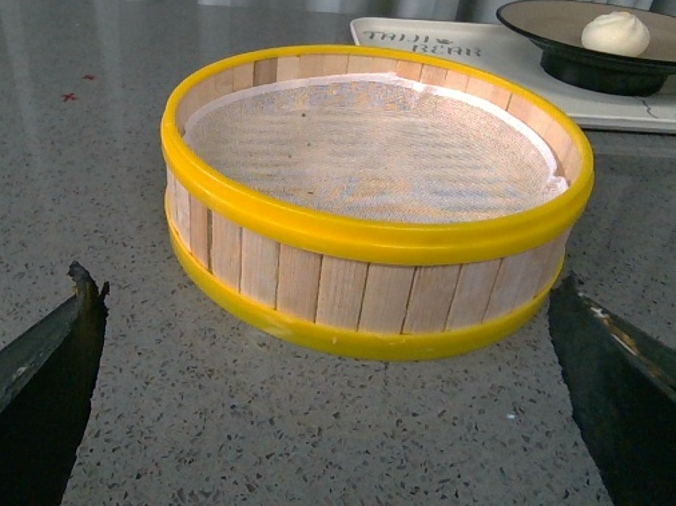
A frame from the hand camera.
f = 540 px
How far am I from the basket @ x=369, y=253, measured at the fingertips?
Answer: Approx. 9.7 cm.
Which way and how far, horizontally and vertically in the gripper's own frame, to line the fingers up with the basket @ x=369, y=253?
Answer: 2.6 cm right / 4.7 cm down.
